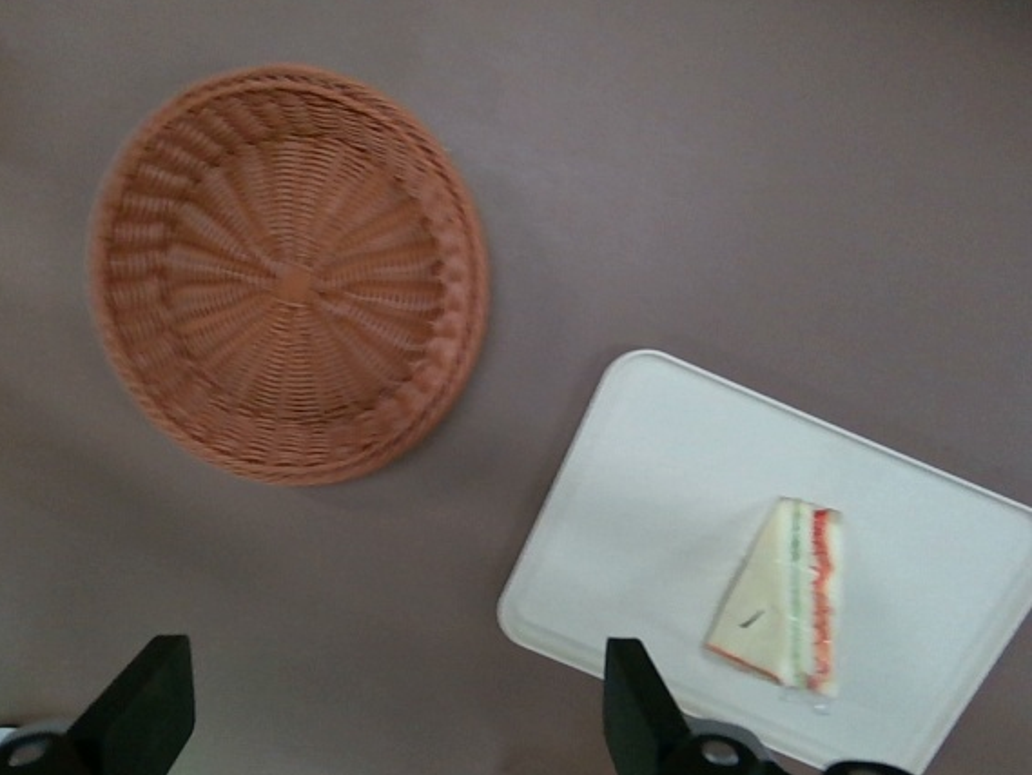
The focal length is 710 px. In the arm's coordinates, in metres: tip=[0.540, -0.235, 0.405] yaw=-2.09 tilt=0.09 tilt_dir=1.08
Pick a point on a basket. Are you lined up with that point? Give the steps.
Basket: at (289, 260)
Where the gripper would land: (485, 400)
Offset right in the picture: about -0.149 m
Offset up in the picture: about 0.110 m
Picture right, in the arm's axes = (cos(yaw), sin(yaw)) = (cos(-2.09), sin(-2.09)) = (-0.496, -0.868)
Picture up, in the arm's axes = (-sin(yaw), cos(yaw)) = (0.868, -0.496)
Move = offset right * picture right + offset up * picture up = -0.149 * (-0.496, -0.868) + 0.110 * (0.868, -0.496) = (0.169, 0.075) m
New position = tip + move = (0.540, -0.235) + (0.169, 0.075) = (0.709, -0.160) m
Length of the move = sqrt(0.169^2 + 0.075^2) = 0.185 m
Lined up (within 0.02 m)? 0.185 >= 0.02, so no
